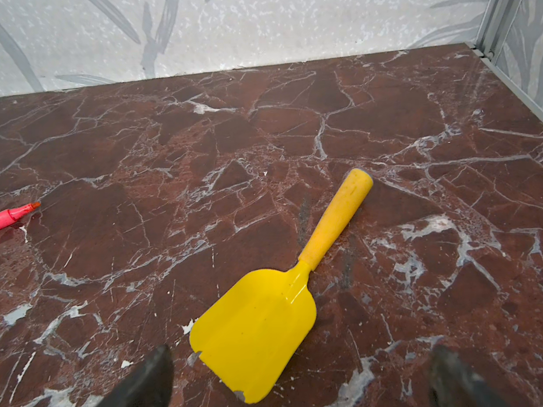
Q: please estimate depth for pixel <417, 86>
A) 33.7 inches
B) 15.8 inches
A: B) 15.8 inches
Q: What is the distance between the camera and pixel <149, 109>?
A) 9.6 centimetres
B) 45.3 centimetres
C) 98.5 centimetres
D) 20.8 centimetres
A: B) 45.3 centimetres
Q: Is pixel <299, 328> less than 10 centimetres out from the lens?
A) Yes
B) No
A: B) No
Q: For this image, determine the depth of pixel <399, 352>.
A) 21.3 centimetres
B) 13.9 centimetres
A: A) 21.3 centimetres
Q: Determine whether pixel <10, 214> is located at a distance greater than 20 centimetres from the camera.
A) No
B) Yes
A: B) Yes
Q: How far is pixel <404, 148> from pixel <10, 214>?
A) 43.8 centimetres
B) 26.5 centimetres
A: A) 43.8 centimetres
